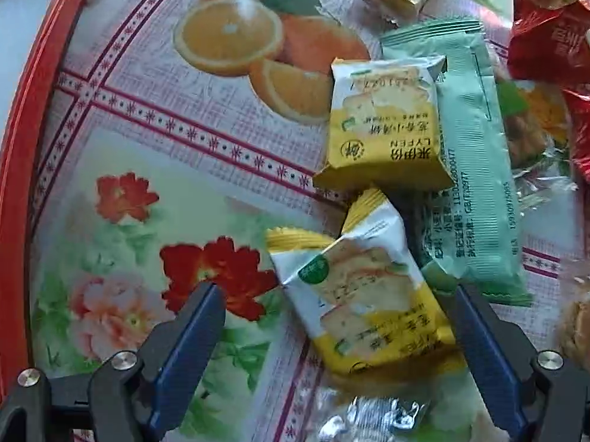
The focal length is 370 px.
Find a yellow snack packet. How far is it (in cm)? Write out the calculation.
Pixel: (382, 126)
Edges: (328, 128), (439, 122)
Apparent span = √((439 − 328)² + (128 − 122)²) = 111 px
True span ≈ 4.0 cm
Depth = focal length × true span ÷ apparent span = 370 × 4.0 ÷ 111 = 13.3 cm
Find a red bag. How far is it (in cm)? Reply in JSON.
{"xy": [554, 13], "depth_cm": 16.6}
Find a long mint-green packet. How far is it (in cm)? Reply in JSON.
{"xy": [468, 225], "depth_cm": 12.3}
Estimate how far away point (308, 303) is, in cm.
11.4
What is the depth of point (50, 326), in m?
0.10
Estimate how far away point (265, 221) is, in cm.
12.8
